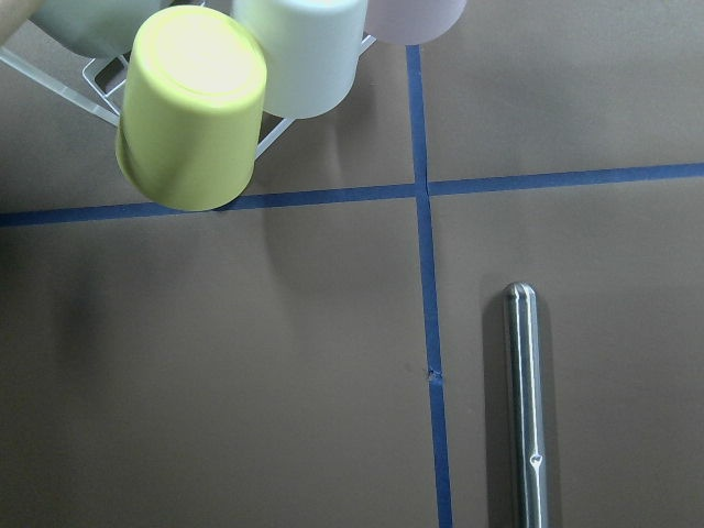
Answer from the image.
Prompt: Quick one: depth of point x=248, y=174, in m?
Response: 0.283m

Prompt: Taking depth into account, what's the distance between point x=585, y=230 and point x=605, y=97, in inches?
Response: 3.8in

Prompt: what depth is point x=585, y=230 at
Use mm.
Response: 362mm

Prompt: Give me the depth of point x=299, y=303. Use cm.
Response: 36.8cm

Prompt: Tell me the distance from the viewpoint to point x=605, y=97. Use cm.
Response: 36.3cm

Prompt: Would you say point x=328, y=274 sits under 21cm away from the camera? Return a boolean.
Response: false

